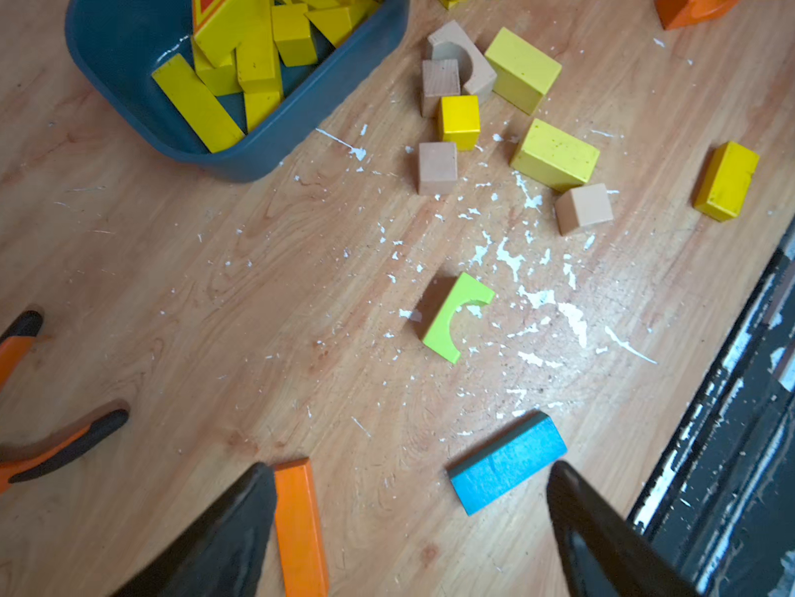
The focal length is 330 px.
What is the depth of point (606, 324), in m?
0.28
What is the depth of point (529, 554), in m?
0.26
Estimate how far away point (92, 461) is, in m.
0.26
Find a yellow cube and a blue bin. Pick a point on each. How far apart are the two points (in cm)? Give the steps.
Yellow cube: pixel (458, 121), depth ≈ 26.7 cm
Blue bin: pixel (123, 38), depth ≈ 26.0 cm
Offset across the image ≈ 26.9 cm
Depth offset = 26.7 - 26.0 = 0.7 cm
Straight-line distance = √(offset across the image² + depth offset²) = √(26.9² + 0.7²) = 26.9 cm
